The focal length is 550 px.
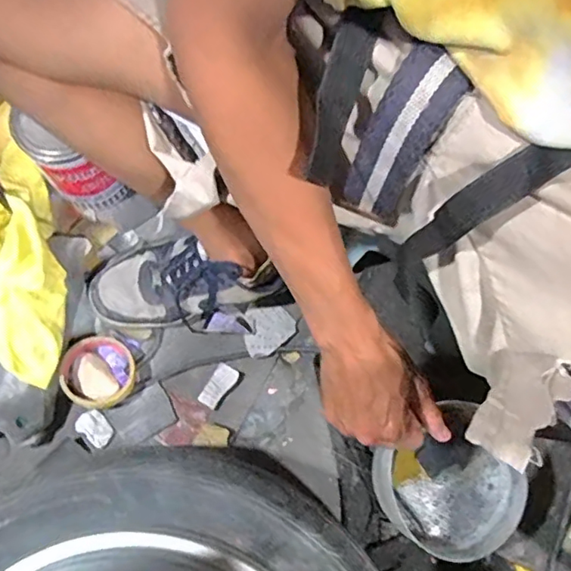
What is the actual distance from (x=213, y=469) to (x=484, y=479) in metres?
0.31

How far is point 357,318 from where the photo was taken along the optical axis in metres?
0.43

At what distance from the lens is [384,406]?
45.0 centimetres

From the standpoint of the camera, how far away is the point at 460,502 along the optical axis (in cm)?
60.4

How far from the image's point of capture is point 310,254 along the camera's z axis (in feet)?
1.34

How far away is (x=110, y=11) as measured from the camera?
36.9cm

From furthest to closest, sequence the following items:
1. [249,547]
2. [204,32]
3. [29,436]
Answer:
1. [29,436]
2. [249,547]
3. [204,32]

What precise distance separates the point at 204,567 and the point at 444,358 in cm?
38.7

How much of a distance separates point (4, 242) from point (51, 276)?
59mm

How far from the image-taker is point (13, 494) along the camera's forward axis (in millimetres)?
489

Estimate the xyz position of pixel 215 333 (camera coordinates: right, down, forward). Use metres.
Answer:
(-0.088, 0.061, 0.696)

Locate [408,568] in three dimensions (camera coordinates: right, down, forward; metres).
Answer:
(0.140, 0.322, 0.604)

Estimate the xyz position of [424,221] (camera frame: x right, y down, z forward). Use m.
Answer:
(0.095, -0.043, 0.384)

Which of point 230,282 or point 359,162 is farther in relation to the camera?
point 230,282

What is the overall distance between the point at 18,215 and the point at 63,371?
18.6 cm

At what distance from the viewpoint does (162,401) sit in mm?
669

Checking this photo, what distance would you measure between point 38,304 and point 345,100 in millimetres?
439

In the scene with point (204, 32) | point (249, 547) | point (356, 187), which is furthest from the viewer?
point (249, 547)

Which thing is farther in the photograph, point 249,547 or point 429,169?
point 249,547

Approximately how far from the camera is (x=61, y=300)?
0.64 m

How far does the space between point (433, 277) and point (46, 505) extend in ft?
1.26

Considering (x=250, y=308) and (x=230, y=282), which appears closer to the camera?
(x=230, y=282)

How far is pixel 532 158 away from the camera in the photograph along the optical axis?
1.006 feet
